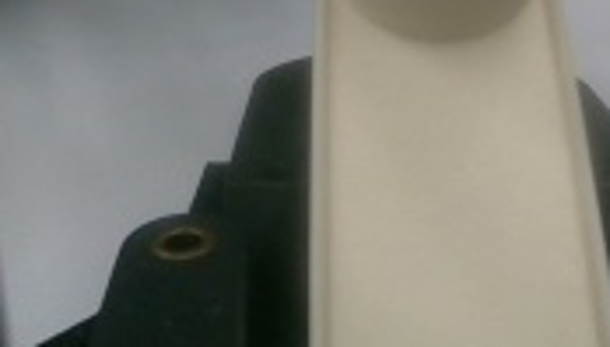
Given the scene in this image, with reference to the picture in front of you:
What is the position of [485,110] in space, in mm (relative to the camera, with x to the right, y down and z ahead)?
(20, -7, 84)

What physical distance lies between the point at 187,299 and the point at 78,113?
0.709ft

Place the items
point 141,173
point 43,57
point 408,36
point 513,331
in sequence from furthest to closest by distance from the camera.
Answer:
point 43,57 > point 141,173 > point 408,36 > point 513,331

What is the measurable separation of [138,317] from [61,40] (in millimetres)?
251

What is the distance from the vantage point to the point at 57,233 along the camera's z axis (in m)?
0.24

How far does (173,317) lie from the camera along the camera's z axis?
0.06m

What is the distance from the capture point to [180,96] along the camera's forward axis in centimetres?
26.7

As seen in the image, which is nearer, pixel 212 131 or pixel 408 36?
pixel 408 36

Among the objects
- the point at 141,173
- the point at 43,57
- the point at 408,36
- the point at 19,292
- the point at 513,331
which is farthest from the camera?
the point at 43,57

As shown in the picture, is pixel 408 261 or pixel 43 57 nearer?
pixel 408 261

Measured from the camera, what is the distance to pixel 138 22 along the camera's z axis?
0.967 feet

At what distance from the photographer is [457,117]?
3.31 inches

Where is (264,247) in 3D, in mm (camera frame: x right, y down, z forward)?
(-4, 7, 80)

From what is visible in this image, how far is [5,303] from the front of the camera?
22.6 centimetres

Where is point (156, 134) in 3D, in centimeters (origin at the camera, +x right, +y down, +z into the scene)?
(-4.9, -1.3, 25.8)

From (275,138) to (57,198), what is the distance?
0.571 feet

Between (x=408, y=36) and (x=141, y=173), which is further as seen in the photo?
(x=141, y=173)

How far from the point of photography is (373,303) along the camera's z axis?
0.07m

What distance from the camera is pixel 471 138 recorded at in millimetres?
82

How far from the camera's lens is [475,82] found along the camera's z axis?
0.09m

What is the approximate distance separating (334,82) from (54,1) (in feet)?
0.83

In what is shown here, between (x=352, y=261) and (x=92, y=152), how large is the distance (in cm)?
19.6

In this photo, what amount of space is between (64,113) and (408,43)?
0.667 feet
